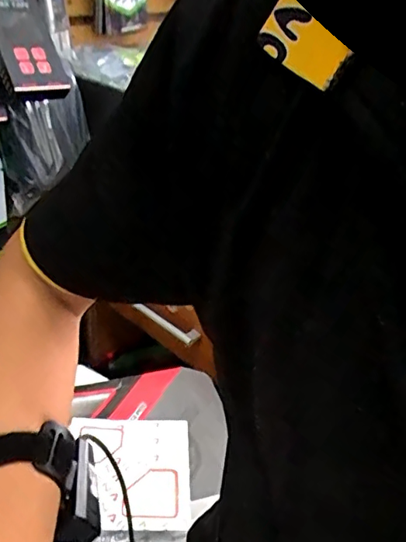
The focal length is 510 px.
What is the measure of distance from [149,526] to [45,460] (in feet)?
1.181

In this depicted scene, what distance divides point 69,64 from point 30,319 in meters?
0.734

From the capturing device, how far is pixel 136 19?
1.085 m

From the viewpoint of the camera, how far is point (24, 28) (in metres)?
0.849

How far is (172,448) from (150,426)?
0.167ft

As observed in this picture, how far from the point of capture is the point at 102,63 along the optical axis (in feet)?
3.266

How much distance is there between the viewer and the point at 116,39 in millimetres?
1065

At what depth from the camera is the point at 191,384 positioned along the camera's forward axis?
824mm

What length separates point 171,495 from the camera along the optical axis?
2.156 ft

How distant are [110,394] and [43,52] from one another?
1.837 ft

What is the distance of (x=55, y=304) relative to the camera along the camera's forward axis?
0.385m

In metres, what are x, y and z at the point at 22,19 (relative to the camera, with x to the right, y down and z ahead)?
(-0.300, -0.417, 0.859)

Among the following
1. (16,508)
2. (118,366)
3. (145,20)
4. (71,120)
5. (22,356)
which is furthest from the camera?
(118,366)

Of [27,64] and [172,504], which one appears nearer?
[172,504]

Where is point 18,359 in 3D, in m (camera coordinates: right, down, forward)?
(-0.131, 0.063, 0.357)

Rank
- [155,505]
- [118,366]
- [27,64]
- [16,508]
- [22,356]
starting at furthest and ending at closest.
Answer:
[118,366]
[27,64]
[155,505]
[22,356]
[16,508]

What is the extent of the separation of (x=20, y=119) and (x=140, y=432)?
55.6cm

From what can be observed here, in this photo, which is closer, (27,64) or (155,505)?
(155,505)

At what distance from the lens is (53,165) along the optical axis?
0.927 metres

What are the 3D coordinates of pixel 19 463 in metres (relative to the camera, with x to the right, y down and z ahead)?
(-0.113, 0.118, 0.307)

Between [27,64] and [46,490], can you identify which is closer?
[46,490]

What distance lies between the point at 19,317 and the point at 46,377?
0.156 ft

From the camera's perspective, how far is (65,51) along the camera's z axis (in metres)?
0.979
